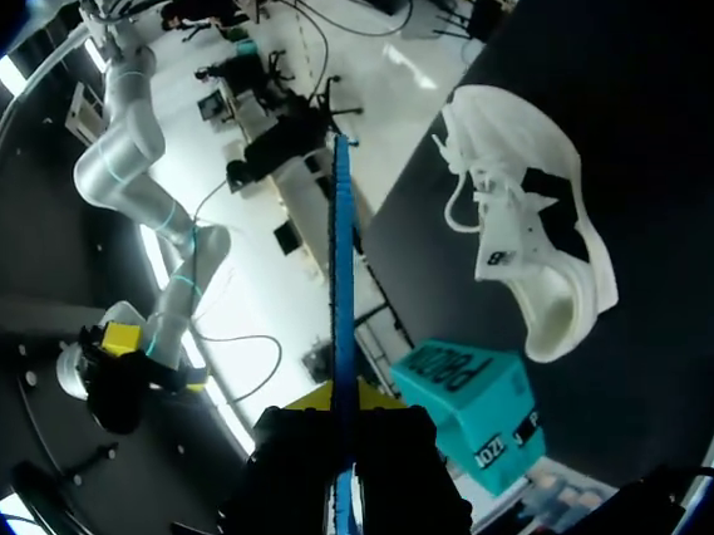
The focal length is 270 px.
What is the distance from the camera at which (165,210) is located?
0.475 metres

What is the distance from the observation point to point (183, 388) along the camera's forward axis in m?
0.230

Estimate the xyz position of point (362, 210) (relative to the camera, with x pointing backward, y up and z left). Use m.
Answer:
(-2.856, 0.624, -0.057)

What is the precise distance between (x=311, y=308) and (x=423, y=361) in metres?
2.520

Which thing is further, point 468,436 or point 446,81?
point 446,81

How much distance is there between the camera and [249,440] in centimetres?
240.8

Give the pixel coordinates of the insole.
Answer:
[343, 263]

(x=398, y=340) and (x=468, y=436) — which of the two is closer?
(x=468, y=436)

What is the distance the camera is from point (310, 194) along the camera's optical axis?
337.2 centimetres

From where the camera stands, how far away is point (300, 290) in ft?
9.991

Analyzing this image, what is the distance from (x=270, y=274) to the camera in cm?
302.2

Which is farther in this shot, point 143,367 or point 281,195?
point 281,195

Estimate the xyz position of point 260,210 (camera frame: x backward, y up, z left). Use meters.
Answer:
(-3.138, 0.731, 1.209)

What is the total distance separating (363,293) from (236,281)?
5.068ft

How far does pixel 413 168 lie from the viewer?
1.455 feet

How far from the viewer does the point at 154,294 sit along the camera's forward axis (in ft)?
8.028

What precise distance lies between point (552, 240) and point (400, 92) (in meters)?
1.534

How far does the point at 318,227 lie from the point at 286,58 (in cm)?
221.5

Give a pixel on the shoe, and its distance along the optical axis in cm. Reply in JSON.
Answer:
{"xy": [522, 243], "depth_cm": 18.2}
